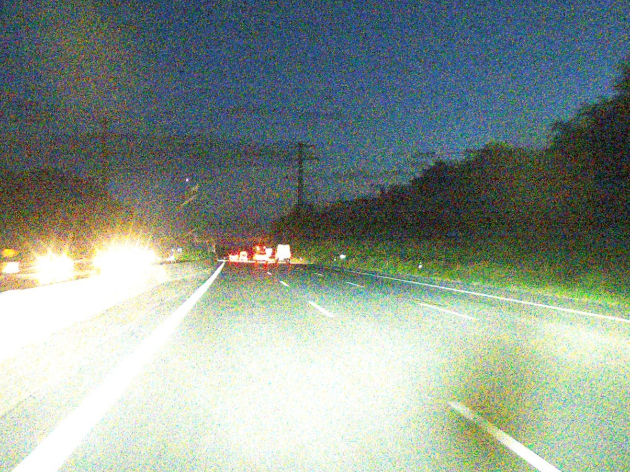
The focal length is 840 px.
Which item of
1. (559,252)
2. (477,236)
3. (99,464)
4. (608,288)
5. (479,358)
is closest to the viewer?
(99,464)

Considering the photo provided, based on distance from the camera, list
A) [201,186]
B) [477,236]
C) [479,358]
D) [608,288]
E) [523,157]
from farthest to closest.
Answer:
[201,186]
[523,157]
[477,236]
[608,288]
[479,358]

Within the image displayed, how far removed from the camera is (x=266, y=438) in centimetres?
683

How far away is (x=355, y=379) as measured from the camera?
10134mm

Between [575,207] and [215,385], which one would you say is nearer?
[215,385]

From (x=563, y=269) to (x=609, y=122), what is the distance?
17671mm

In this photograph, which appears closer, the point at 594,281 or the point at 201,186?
the point at 594,281

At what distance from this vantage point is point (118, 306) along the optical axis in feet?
73.1

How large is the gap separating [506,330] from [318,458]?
39.3 ft

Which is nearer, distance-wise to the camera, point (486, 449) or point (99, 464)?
point (99, 464)

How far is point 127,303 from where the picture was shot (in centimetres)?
2379

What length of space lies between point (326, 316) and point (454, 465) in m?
13.8

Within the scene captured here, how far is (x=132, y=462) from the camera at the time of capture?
19.5 feet

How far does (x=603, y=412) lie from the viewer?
8416 millimetres

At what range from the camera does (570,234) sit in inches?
1694

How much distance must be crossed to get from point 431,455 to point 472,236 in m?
58.8

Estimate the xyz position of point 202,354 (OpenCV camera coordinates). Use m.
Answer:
(-1.64, 1.65, 12.21)

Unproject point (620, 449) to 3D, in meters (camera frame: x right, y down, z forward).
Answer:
(2.41, 1.61, 6.82)

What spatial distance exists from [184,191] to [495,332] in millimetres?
58835

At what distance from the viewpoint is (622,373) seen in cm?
1131

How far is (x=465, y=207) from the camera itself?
68618 mm

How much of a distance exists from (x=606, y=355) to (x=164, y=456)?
9139 millimetres

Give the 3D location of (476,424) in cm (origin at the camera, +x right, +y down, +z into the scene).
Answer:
(145, 162, 773)
